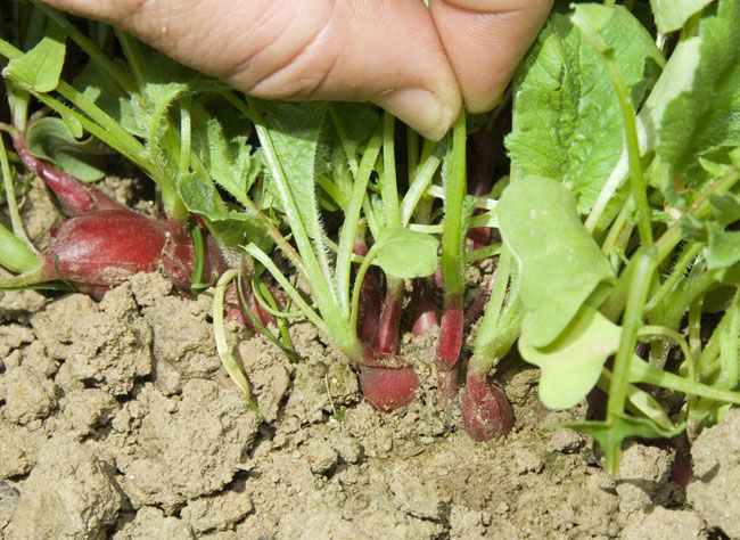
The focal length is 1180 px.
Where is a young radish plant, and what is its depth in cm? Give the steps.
Location: (351, 248)
Endpoints: (312, 105), (394, 406)
Apparent size = sqrt((394 - 312)^2 + (406 - 105)^2) = 312 px
Actual size ≈ 7.7 cm
Depth = focal length * actual size / apparent size = 1180 * 7.7 / 312 = 29.1 cm
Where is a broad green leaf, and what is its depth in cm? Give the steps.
Location: (576, 101)
Endpoints: (549, 177), (619, 6)
Apparent size = sqrt((619 - 549)^2 + (177 - 6)^2) = 185 px
Actual size ≈ 4.3 cm
Depth = focal length * actual size / apparent size = 1180 * 4.3 / 185 = 27.4 cm
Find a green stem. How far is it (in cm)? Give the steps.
Location: (629, 128)
Endpoints: (606, 2), (651, 244)
Apparent size = sqrt((651 - 606)^2 + (244 - 2)^2) = 246 px
Actual size ≈ 5.0 cm
Depth = focal length * actual size / apparent size = 1180 * 5.0 / 246 = 24.0 cm
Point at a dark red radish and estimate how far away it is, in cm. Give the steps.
Location: (104, 250)
Endpoints: (44, 263), (164, 236)
Apparent size = sqrt((164 - 44)^2 + (263 - 236)^2) = 123 px
Actual size ≈ 3.2 cm
Depth = focal length * actual size / apparent size = 1180 * 3.2 / 123 = 30.7 cm
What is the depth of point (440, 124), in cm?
27.9
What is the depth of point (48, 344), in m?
0.308
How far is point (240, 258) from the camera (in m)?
0.302
